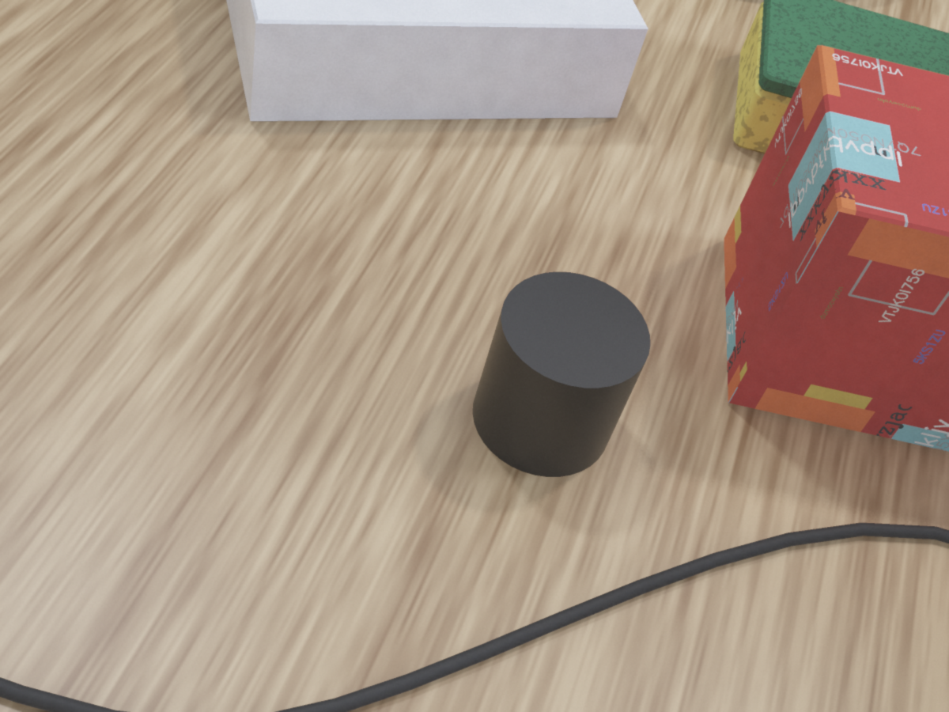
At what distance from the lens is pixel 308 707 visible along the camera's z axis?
0.24 meters

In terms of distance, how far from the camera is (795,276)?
29.0 centimetres

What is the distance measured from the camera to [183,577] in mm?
262

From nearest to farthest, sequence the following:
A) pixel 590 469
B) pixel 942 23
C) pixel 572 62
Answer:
pixel 590 469 < pixel 572 62 < pixel 942 23

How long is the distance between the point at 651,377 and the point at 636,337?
0.147ft

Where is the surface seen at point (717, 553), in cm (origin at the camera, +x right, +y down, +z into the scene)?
(6.0, 4.8, 28.9)

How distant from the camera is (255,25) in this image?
1.105ft

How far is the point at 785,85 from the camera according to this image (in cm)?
38.0

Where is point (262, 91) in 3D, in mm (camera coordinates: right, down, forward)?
(-64, -80, 355)

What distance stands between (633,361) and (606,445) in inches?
1.26

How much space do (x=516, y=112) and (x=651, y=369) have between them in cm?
10.7

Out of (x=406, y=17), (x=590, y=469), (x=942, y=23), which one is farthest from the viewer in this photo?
(x=942, y=23)

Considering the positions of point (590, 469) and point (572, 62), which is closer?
point (590, 469)

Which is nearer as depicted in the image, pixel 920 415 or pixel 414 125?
pixel 920 415

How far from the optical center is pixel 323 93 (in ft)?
1.19

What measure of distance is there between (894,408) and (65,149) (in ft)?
0.80

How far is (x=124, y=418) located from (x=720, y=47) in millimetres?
268

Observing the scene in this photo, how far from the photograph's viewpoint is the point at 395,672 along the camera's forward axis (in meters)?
0.26

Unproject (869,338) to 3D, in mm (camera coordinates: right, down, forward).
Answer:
(100, -5, 300)

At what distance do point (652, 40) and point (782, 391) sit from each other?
17.2cm

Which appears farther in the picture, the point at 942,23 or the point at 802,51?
the point at 942,23

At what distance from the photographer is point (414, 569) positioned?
274 mm

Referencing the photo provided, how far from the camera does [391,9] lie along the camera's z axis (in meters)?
0.35
